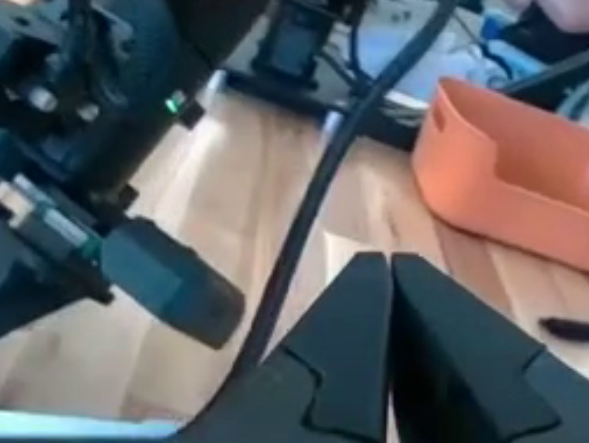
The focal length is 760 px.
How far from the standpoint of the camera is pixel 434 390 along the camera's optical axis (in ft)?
0.259

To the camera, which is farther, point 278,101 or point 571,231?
point 278,101

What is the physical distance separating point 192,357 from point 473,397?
0.281 m

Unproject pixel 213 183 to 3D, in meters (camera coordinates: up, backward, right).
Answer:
(0.026, -0.487, -0.052)

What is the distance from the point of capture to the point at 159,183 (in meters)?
0.461

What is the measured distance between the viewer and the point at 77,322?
0.330m

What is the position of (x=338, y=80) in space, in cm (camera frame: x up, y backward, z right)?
(12.9, -68.0, 4.1)

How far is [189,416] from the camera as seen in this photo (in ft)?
1.011

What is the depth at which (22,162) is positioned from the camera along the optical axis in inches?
9.12

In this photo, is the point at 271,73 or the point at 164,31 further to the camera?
the point at 271,73

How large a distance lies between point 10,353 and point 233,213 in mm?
186

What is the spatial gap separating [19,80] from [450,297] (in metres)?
0.175

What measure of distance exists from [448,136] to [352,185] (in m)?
0.080

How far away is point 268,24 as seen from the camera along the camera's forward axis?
658mm

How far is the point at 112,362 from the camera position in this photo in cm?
31.8

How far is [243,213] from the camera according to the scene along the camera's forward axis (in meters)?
0.468

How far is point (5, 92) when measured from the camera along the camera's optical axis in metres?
0.225

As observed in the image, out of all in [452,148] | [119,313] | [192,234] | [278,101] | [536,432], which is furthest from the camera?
[278,101]

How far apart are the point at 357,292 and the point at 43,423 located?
6.47 inches

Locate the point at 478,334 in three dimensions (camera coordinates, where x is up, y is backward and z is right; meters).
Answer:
(-0.012, -0.079, 0.019)

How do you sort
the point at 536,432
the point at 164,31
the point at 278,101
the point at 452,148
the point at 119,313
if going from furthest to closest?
the point at 278,101
the point at 452,148
the point at 119,313
the point at 164,31
the point at 536,432

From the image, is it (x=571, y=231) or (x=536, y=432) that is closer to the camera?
(x=536, y=432)

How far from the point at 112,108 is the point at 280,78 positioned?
1.443 ft
